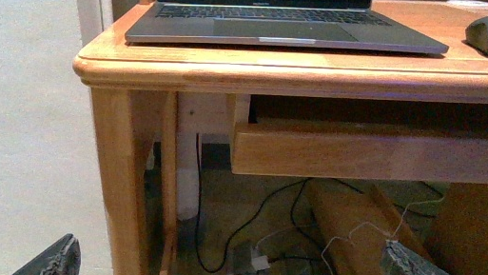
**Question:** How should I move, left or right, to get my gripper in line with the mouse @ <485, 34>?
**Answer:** Right

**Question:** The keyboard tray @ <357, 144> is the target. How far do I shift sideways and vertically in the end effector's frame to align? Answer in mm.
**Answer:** Right: 140mm; down: 82mm

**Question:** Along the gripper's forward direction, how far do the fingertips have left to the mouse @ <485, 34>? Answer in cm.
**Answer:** About 30.8cm

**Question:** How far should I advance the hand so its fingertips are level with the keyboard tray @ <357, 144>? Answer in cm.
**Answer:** About 23.6cm

